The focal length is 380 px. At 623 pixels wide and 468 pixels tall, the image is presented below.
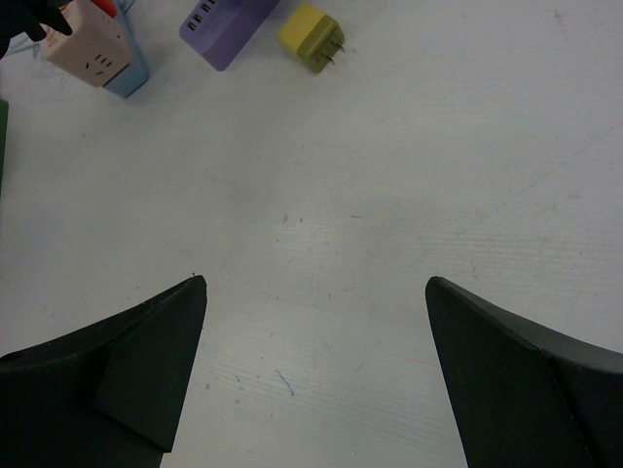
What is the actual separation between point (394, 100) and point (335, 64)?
2.64 inches

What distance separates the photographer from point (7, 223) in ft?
1.53

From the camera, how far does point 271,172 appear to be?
340mm

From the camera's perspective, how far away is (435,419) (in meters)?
0.26

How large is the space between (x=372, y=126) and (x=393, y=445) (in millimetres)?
242

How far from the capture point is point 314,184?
1.059ft

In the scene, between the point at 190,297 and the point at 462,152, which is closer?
the point at 190,297

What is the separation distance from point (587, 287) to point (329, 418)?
20.0 cm

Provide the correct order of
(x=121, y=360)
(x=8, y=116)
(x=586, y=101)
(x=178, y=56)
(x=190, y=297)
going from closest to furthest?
(x=121, y=360) < (x=190, y=297) < (x=586, y=101) < (x=178, y=56) < (x=8, y=116)

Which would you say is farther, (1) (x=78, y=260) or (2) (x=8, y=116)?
(2) (x=8, y=116)

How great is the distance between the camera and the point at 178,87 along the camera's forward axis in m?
0.40

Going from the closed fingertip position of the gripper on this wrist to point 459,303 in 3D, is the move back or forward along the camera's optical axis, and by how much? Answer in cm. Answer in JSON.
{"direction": "back", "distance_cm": 3.7}

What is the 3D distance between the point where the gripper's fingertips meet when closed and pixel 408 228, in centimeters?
15.8

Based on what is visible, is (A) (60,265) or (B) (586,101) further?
(A) (60,265)

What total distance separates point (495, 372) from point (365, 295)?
0.20 meters

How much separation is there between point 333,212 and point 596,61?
0.21 meters

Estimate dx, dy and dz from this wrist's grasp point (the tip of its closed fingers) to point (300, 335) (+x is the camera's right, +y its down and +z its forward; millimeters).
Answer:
(-14, 59, 158)

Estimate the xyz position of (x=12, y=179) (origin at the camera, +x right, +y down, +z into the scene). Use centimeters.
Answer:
(-38.7, -7.6, 47.7)

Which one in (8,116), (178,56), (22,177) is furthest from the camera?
(8,116)

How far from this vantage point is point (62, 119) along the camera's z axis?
45.9 cm

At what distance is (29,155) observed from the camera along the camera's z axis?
472 millimetres

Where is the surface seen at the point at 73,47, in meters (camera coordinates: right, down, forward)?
(-0.227, -0.178, 0.349)

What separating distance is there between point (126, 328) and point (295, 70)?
12.20 inches

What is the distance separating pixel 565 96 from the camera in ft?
0.86

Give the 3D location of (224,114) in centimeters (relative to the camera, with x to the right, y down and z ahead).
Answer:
(-9.2, -12.1, 37.0)

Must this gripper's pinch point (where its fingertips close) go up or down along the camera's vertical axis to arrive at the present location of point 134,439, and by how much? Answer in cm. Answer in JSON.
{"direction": "down", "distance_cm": 3.1}

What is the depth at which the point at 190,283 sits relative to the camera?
0.445 feet
